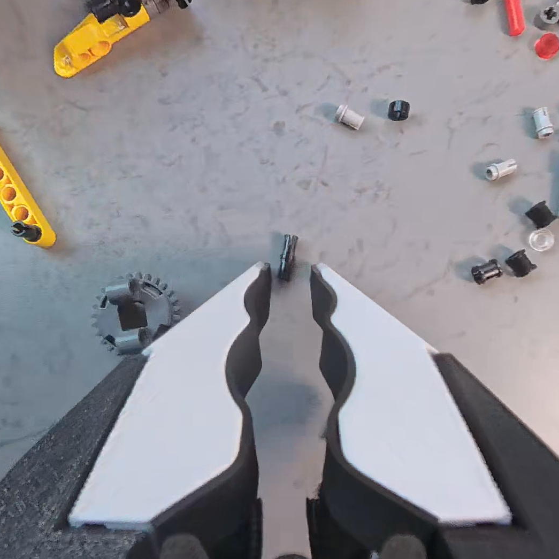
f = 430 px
The small black pin at (287, 253) is more remote from the camera than the point at (482, 473) by 87 mm.
The small black pin at (287, 253) and the grey gear at (133, 313) are 56 mm apart.
The grey gear at (133, 313) sits 145 mm from the camera.
From the look of it, the point at (441, 89) is 163 mm from the camera.
Measured from the camera, the closer of the point at (232, 329) and the point at (229, 68) is the point at (232, 329).
Comparing the point at (249, 321) and the point at (475, 365), the smaller distance from the camera belongs to the point at (249, 321).
